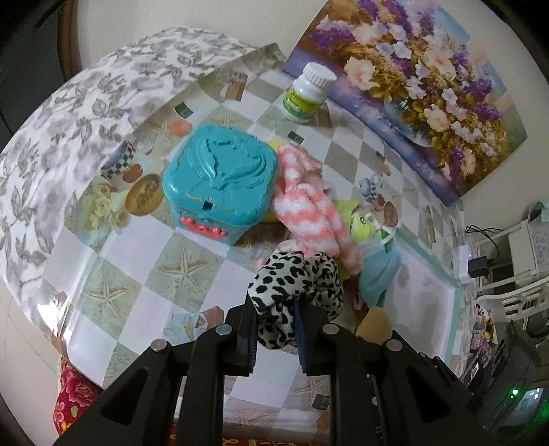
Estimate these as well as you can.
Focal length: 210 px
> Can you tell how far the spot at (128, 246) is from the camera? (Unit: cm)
I'd estimate 18 centimeters.
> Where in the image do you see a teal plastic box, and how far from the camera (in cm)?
(220, 185), 14 centimeters
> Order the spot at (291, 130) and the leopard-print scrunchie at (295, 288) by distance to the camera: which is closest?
The closer one is the leopard-print scrunchie at (295, 288).
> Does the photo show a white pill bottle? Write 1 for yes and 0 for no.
1
